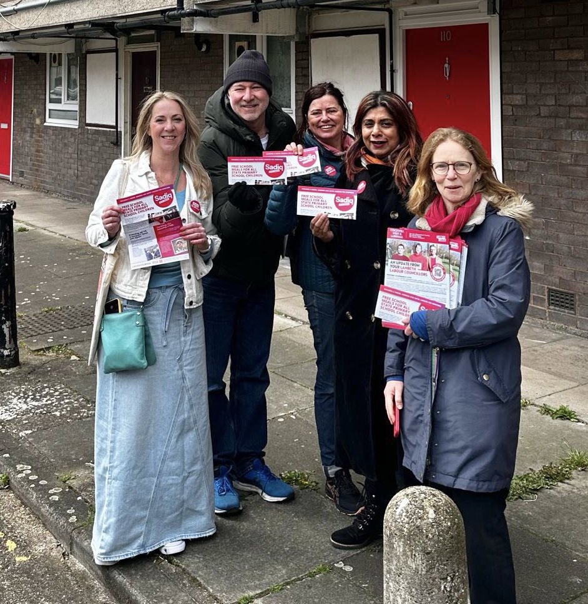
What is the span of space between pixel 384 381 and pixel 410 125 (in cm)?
110

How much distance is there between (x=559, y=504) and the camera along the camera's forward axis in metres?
4.21

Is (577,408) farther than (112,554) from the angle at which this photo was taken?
Yes

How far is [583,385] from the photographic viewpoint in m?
5.90

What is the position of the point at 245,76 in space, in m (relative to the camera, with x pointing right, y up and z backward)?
(-0.22, 1.02, -3.87)

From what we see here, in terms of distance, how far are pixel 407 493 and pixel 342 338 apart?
137 cm

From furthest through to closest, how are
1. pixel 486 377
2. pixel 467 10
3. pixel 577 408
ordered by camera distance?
pixel 467 10 → pixel 577 408 → pixel 486 377

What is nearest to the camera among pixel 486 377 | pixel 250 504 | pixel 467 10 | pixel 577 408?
pixel 486 377

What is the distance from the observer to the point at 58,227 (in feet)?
41.7

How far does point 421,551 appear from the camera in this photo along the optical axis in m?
2.32

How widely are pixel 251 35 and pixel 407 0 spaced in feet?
9.71

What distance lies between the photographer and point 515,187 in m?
7.50

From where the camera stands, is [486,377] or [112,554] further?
[112,554]

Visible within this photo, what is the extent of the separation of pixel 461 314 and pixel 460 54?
220 inches

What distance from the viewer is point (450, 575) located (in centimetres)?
233

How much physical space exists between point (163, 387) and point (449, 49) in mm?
5462

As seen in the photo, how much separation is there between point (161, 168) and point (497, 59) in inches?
183

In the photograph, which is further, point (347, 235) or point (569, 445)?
point (569, 445)

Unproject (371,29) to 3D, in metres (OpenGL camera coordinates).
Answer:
(0.80, 2.81, -8.79)

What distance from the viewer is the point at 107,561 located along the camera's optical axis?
3727 mm

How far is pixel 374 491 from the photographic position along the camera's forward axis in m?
3.81

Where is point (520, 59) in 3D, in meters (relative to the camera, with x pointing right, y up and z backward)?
(1.92, 2.06, -7.25)

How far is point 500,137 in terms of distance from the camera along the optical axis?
7.54 metres
